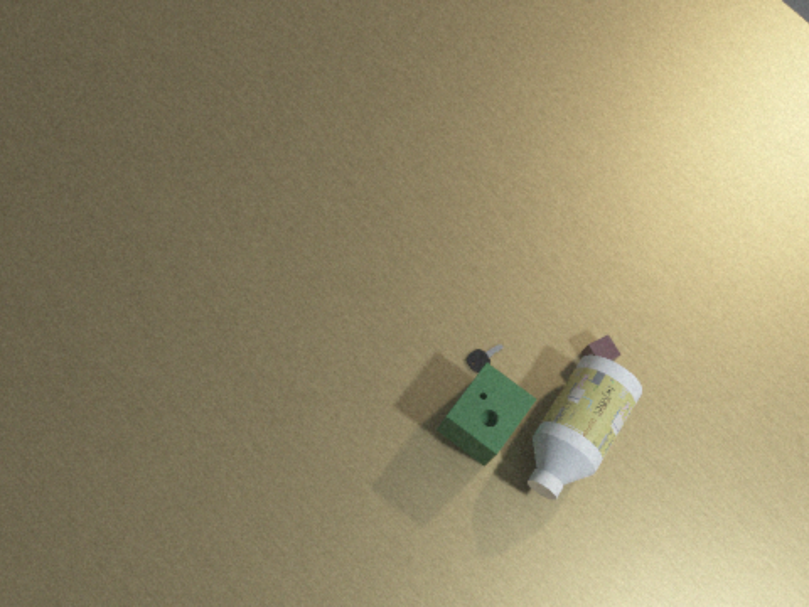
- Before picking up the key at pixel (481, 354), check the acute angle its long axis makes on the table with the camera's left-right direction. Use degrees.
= 34
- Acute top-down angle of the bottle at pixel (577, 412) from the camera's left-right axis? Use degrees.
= 57
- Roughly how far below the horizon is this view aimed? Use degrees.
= 67
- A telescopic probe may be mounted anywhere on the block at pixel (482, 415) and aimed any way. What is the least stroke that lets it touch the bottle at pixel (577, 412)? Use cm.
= 1.6
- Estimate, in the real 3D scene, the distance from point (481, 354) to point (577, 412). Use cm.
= 11.9
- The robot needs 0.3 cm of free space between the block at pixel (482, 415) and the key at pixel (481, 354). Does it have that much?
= Yes.
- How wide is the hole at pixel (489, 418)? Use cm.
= 1.6
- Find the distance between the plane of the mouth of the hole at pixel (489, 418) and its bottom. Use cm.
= 1.1
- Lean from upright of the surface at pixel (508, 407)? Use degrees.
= 90
